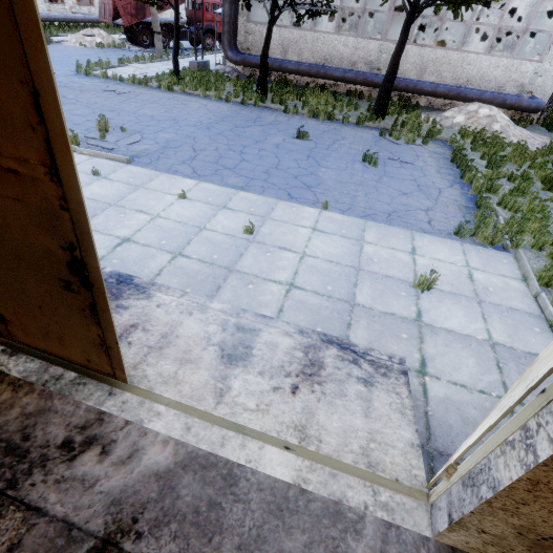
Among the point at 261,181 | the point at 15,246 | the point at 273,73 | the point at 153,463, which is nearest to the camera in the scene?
the point at 15,246

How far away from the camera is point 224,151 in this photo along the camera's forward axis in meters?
10.0

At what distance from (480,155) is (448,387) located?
39.1ft

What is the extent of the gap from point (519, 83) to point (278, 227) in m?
19.9

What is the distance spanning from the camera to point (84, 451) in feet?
8.63

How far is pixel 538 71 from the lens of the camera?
60.8 feet

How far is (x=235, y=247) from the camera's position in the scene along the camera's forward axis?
6.07m

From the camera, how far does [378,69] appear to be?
20133 mm

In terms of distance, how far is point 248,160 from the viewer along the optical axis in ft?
31.9

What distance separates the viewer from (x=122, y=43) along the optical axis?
25.5 meters

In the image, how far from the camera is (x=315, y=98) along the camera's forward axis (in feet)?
57.8

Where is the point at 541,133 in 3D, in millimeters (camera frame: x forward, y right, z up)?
(17835, 13204, 7116)

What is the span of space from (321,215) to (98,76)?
15902mm

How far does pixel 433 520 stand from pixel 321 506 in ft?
2.81

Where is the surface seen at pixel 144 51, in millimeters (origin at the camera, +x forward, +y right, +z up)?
(25719, -10222, 17190)

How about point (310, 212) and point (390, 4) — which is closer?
point (310, 212)

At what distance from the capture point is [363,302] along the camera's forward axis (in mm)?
5307

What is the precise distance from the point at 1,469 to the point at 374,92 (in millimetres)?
23572

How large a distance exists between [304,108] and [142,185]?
10231 mm

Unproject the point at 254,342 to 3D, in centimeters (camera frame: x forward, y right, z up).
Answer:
(416, -29, -83)

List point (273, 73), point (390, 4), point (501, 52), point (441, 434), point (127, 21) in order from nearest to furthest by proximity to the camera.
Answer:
point (441, 434) → point (390, 4) → point (273, 73) → point (127, 21) → point (501, 52)

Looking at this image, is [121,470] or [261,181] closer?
[121,470]

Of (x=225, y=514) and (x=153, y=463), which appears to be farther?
(x=153, y=463)
